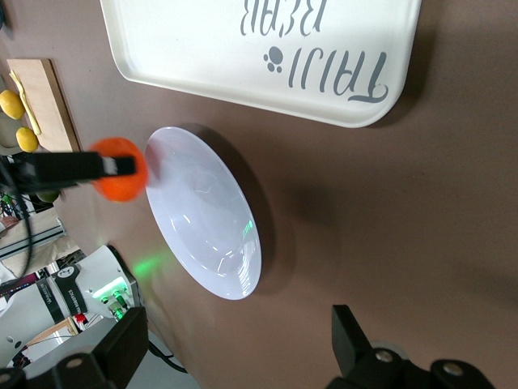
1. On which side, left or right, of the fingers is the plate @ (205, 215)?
Left.
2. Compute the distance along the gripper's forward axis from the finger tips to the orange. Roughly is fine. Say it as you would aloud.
Twenty-three centimetres.
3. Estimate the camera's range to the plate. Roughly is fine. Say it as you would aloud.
Forty centimetres.
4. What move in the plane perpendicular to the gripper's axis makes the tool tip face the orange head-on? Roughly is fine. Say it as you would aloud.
Left: sixteen centimetres, then up: four centimetres.
